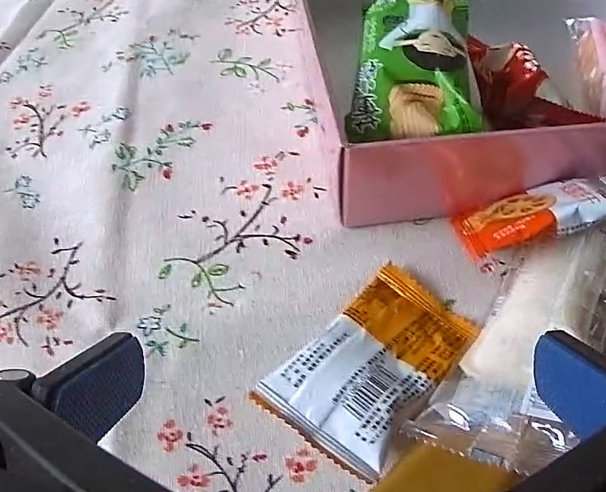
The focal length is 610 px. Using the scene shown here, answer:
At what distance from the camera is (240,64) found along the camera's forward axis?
12.47 inches

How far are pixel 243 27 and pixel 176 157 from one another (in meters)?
0.112

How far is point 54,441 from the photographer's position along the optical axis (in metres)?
0.077

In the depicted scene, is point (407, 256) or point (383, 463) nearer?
point (383, 463)

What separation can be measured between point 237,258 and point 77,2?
25.2cm

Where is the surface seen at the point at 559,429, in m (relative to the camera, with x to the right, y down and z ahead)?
(0.073, 0.055, 0.159)

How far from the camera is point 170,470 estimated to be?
0.188 m

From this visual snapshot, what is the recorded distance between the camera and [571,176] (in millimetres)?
237

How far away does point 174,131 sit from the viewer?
0.285 metres

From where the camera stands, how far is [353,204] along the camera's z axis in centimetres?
23.4

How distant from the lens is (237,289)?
0.231m

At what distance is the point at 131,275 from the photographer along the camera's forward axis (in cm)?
23.7

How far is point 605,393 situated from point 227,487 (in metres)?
0.127

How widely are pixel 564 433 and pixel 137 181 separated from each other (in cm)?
20.2

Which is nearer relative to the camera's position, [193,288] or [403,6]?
[193,288]

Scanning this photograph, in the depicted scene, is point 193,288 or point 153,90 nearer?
point 193,288

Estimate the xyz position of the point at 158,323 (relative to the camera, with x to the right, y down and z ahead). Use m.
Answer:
(-0.054, 0.029, 0.221)

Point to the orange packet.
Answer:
(385, 367)

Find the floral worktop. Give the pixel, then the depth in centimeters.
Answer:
(59, 164), 27.5 centimeters
